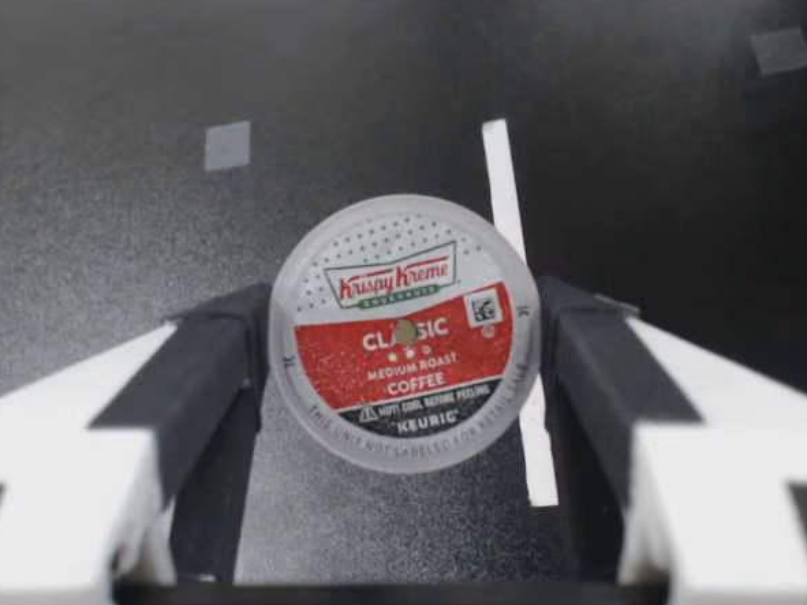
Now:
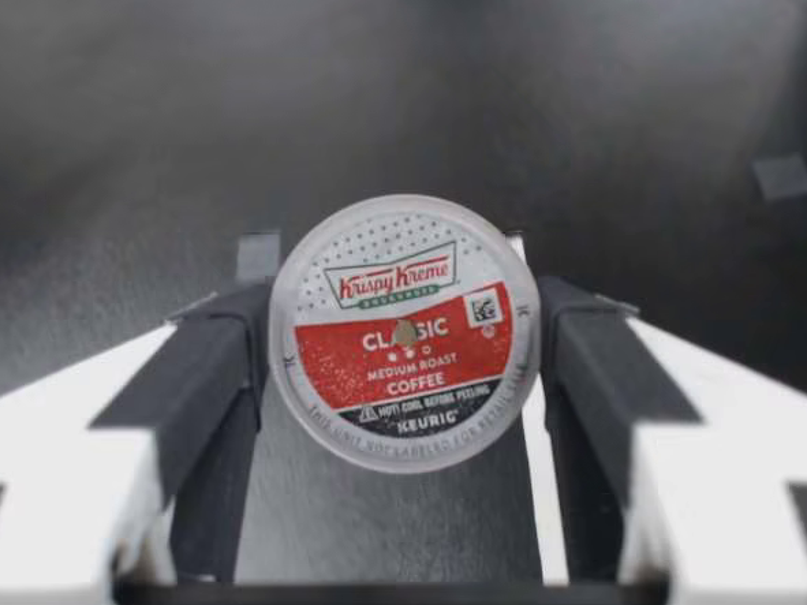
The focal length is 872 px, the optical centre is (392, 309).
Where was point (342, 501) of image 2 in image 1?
hidden
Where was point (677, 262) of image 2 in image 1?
[668, 142]
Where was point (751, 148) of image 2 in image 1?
[748, 19]
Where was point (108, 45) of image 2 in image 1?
out of view
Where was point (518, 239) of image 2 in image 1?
[500, 121]
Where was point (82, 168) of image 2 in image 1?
[39, 59]
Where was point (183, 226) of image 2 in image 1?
[147, 116]
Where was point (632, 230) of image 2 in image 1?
[621, 109]
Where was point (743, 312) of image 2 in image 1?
[737, 191]
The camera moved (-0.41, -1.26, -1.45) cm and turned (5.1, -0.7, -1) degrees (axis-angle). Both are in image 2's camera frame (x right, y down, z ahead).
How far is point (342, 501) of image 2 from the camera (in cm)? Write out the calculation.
In image 1: hidden, so can't triangulate
Depth ~ 30.5 cm
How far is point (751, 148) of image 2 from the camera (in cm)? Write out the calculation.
In image 1: (748, 19)
Lens distortion: small
Corrected for the turn = (748, 19) rotated by (-5.1, 0.7, 1) degrees = (756, 108)
Disparity in y = 108 - 148 = -40 px
Pixels from centre = 108 - 309 = -201 px
Depth = (focal length * move down - pixels from centre * move ahead) / disparity = (872 * (-1.26) - (-201) * (-1.45)) / (-40) = (-1098.72 - 291.45) / (-40) = -1390.17 / (-40) = 34.8 cm
